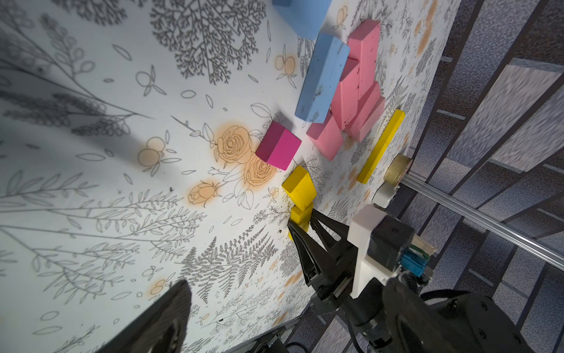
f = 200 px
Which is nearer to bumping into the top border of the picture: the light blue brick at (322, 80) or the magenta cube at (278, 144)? the light blue brick
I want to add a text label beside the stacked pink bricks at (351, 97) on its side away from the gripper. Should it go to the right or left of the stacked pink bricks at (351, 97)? right
